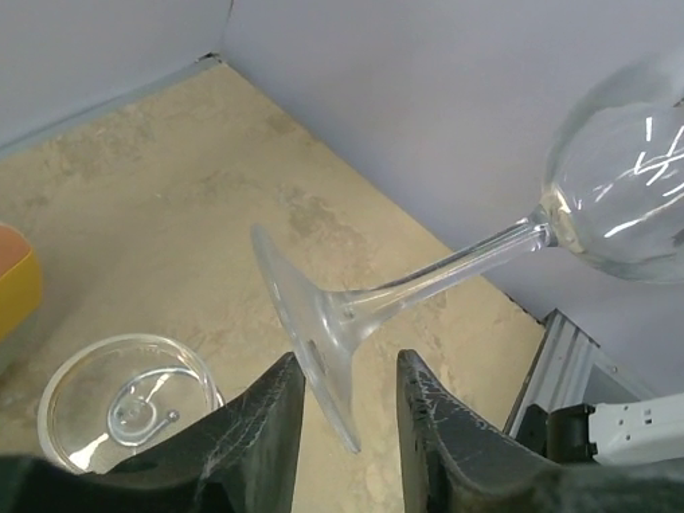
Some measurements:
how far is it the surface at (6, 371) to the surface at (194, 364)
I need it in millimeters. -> ~389 mm
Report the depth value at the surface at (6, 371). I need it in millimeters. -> 527 mm.
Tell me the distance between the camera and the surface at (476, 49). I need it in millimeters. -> Around 702 mm.
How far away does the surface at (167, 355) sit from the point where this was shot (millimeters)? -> The camera is 244 mm from the surface at (167, 355).
